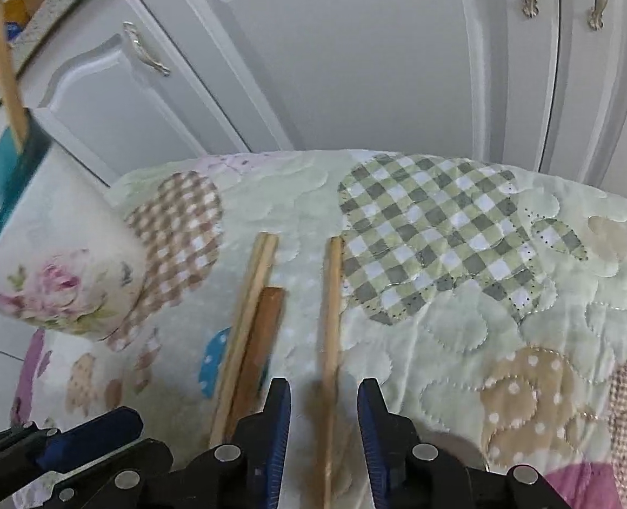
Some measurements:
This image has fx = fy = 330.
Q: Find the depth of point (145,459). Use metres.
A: 0.102
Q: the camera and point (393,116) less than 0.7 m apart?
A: Yes.
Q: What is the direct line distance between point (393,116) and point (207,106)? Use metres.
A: 0.267
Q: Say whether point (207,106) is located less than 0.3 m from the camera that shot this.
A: No.
